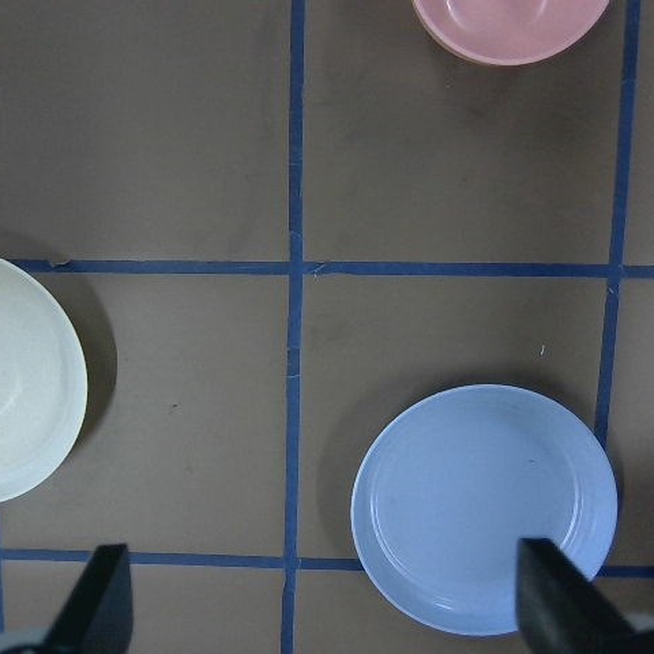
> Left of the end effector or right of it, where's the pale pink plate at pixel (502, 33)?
right
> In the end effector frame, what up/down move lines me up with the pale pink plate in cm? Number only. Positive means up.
+23.2
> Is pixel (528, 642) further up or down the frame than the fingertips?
down
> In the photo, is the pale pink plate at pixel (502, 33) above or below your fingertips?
above
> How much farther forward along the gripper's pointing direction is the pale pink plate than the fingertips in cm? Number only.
31.5
